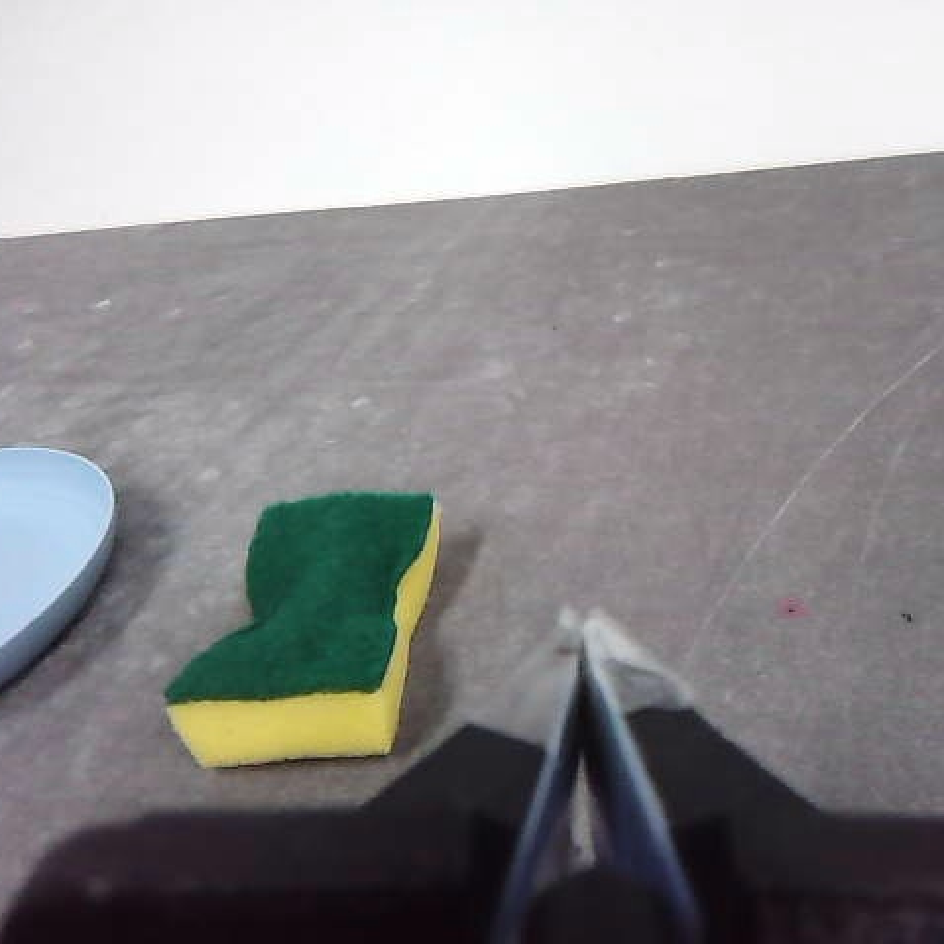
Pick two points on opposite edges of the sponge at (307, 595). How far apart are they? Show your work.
Physical span: about 9.9 cm
Opposite edges: (269, 763), (331, 494)
Span in pixels = sqrt((331 - 269)^2 + (763 - 494)^2) = 276 px
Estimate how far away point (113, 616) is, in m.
0.353
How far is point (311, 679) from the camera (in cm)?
26.1
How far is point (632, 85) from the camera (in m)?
0.721
